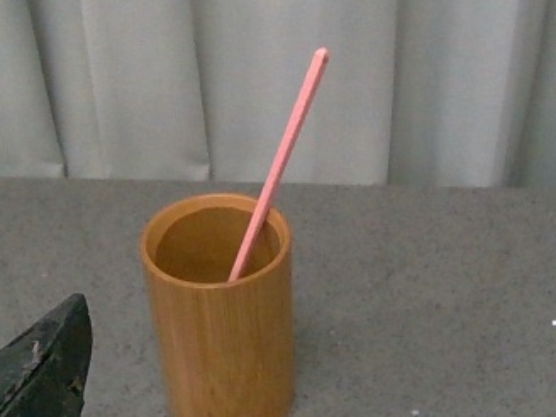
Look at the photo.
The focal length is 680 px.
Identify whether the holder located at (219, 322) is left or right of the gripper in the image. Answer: left
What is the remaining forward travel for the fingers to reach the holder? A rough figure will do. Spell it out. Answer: eighteen centimetres
